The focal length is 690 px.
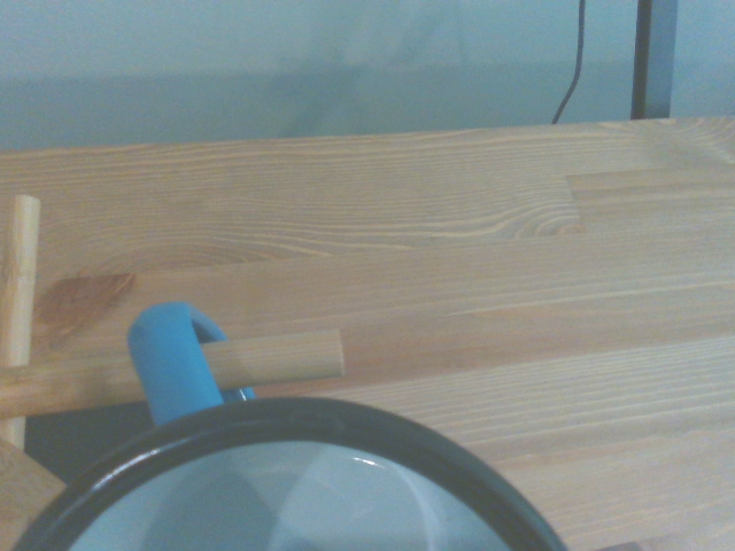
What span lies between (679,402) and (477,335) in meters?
0.13

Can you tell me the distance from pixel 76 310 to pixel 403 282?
18.6 centimetres

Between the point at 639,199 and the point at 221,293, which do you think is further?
the point at 639,199

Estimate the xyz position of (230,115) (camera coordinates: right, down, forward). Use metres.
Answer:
(-0.167, -0.211, 0.871)

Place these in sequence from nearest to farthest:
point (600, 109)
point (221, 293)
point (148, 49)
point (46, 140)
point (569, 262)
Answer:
point (221, 293)
point (569, 262)
point (148, 49)
point (46, 140)
point (600, 109)

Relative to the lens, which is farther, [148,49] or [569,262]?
[148,49]

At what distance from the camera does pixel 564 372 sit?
0.41 m

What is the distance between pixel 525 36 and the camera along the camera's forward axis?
85.2cm

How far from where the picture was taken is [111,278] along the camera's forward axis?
39.2cm

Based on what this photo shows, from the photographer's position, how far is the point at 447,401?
1.292 ft

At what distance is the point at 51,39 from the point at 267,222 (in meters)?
0.46

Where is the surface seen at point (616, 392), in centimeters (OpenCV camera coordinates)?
(14.9, 6.4, 41.3)

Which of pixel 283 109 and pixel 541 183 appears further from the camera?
pixel 283 109

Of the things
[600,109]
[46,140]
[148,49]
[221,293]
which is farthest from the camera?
[600,109]

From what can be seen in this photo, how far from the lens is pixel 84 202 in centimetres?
40.8

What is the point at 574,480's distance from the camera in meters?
0.39

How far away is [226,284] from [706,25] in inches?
30.57

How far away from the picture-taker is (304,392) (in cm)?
38.0

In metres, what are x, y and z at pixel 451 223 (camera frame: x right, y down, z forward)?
(0.056, -0.039, 0.446)

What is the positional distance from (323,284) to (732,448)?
0.848ft

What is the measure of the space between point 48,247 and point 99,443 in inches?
4.62

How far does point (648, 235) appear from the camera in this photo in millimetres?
468

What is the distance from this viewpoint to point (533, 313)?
42.7 cm
